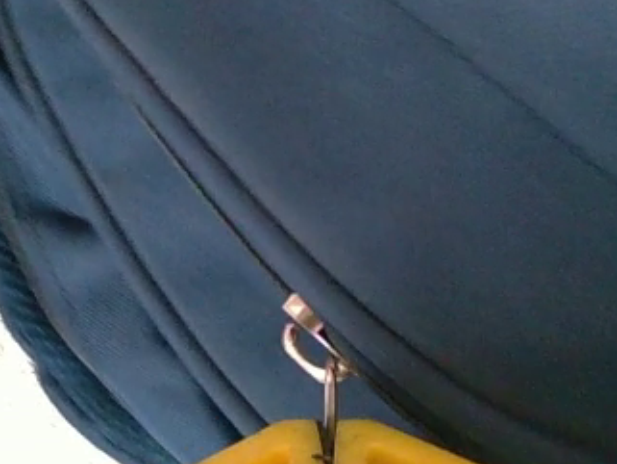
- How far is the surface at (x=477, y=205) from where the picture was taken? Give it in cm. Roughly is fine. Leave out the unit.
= 10
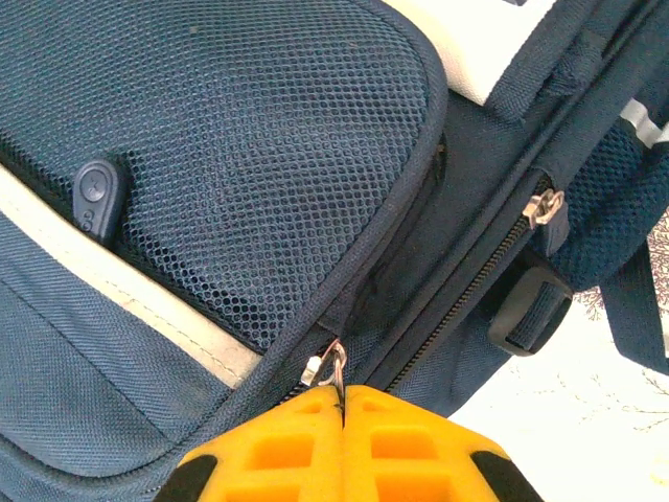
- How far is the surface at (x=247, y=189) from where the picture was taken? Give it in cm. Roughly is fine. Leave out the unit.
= 10
